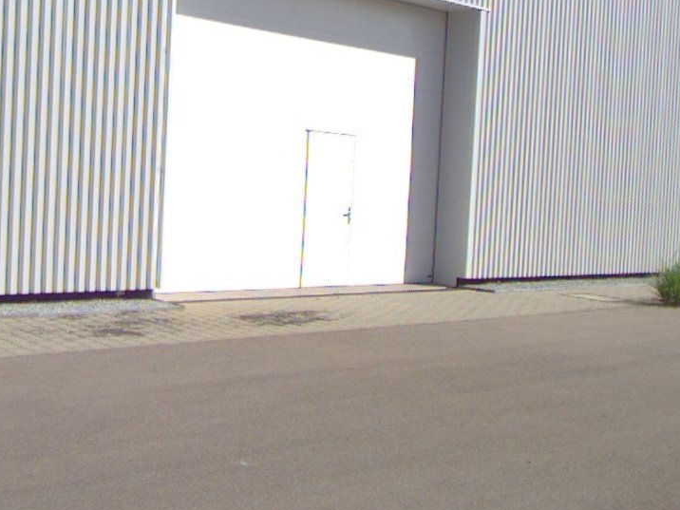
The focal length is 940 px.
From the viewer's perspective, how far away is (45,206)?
10040mm

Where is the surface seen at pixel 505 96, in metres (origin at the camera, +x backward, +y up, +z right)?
(-16.85, 2.61, 2.72)

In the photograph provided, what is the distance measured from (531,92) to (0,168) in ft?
34.5

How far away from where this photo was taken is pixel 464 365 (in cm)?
895

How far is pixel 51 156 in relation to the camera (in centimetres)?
1011

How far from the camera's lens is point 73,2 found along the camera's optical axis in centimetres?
1010

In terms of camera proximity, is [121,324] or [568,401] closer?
[568,401]

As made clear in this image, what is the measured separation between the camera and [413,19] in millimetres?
15844

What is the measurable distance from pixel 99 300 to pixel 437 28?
8.47 meters

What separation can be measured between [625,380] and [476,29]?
27.2 ft

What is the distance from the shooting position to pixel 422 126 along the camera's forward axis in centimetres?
1629

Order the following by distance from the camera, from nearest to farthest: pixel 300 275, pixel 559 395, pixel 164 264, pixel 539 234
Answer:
pixel 559 395
pixel 164 264
pixel 300 275
pixel 539 234

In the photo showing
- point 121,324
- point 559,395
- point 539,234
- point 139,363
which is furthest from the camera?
point 539,234

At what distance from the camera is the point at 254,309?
10.9 metres

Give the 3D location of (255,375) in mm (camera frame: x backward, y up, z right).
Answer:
(-7562, -930, -687)

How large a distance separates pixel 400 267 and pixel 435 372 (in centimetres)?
779

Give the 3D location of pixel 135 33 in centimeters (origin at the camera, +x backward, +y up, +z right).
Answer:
(-1079, 253, -240)

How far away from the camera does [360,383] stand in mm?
7818

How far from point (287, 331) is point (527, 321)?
12.0 ft

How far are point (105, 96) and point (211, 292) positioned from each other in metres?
3.03

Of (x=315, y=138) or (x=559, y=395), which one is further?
(x=315, y=138)

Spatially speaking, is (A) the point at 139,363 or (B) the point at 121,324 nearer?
(A) the point at 139,363

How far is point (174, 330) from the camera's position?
29.4 feet
